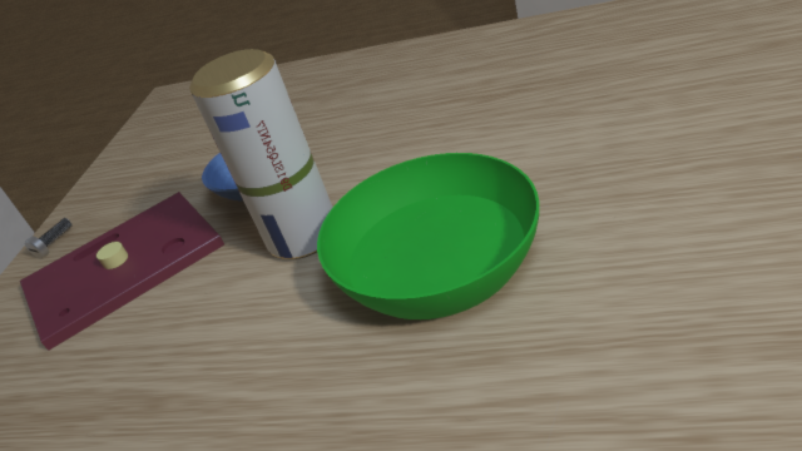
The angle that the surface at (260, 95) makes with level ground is 90°.
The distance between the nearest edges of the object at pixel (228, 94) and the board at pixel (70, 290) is 3.7 centimetres.
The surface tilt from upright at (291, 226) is 0°.
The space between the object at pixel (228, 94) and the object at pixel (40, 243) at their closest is 19.5 centimetres.
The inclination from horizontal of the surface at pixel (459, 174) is 66°.
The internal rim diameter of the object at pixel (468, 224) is 13.3 centimetres.
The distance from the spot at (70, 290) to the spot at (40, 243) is 8.0 centimetres.
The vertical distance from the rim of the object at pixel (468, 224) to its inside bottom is 2.6 centimetres.
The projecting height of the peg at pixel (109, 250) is 1.0 centimetres.
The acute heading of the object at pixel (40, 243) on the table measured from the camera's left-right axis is 61°.
